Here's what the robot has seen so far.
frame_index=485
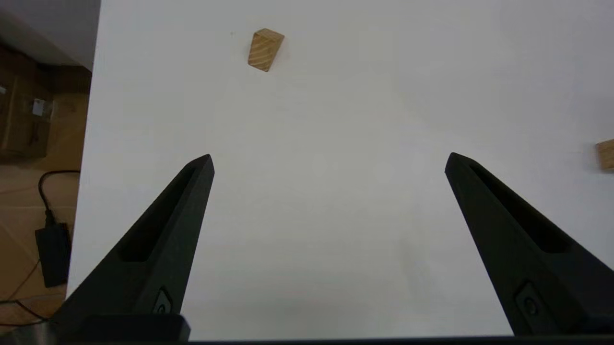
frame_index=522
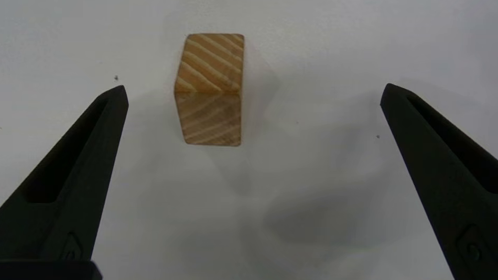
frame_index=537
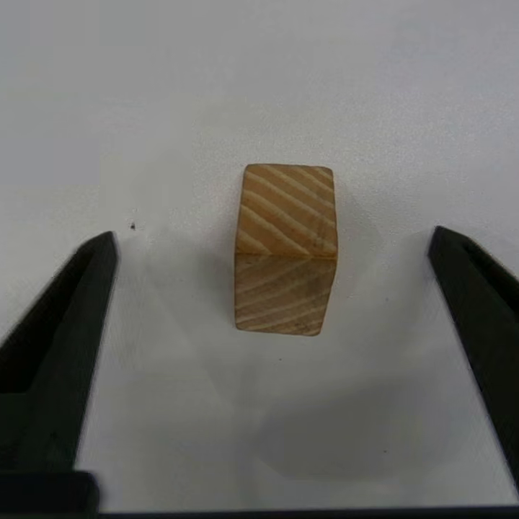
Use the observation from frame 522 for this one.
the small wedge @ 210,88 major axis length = 47 millimeters
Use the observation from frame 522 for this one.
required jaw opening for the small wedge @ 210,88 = 25 millimeters
